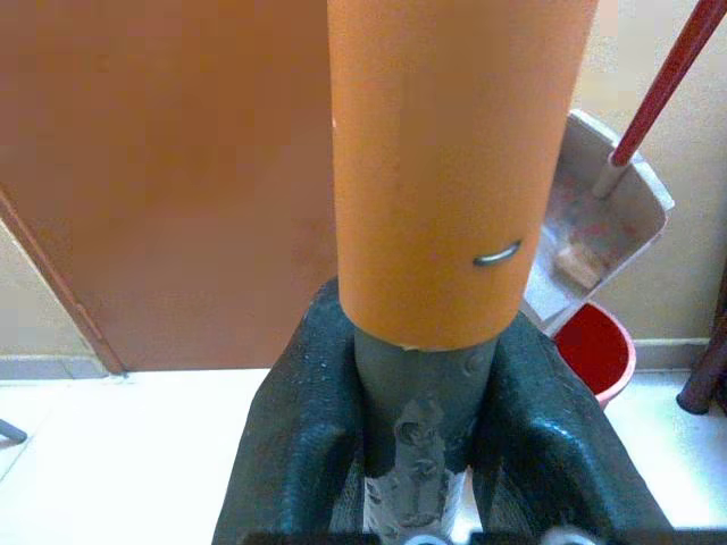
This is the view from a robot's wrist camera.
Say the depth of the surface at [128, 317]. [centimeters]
101.0 centimeters or so.
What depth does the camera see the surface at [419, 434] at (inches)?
Roughly 2.7 inches from the viewpoint.
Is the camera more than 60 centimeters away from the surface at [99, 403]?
yes
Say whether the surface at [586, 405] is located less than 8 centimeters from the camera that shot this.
yes
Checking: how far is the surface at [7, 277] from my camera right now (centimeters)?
Around 95.6 centimeters.
